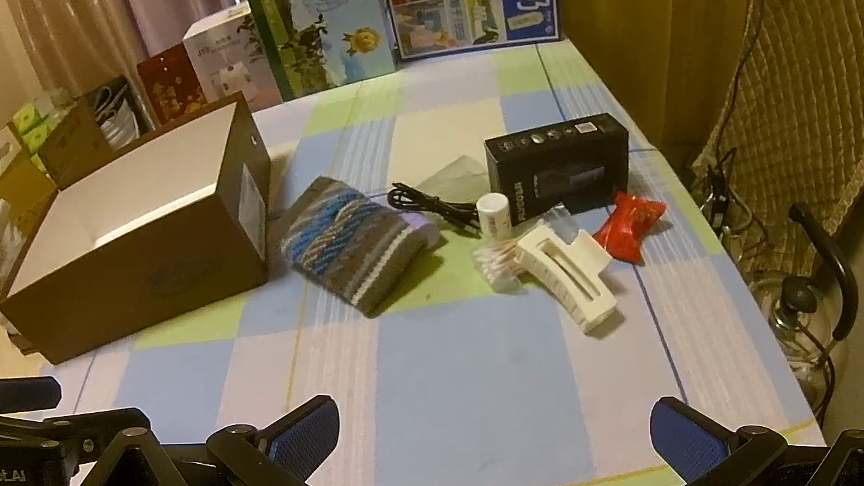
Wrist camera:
To guard the knitted pouch against a sideways collision with the red snack packet at <635, 215>, on which side of the knitted pouch should a bumper go, right or left? Right
To slide the red snack packet at <635, 215> away from the centre of the photo, which side of it should you push on, right or left? Left
